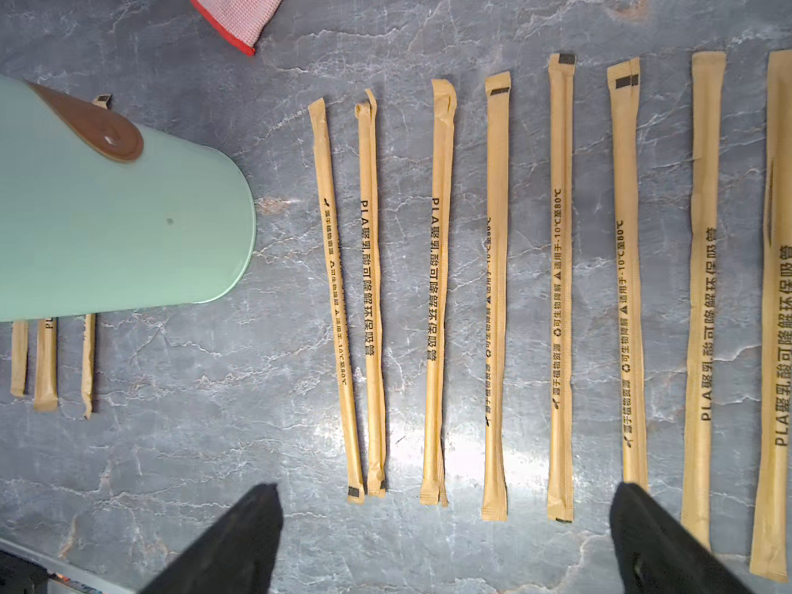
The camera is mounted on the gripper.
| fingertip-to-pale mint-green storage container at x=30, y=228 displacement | 163 millimetres to the left, 40 millimetres up and 82 millimetres forward. |
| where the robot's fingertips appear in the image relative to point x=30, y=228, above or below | Below. |
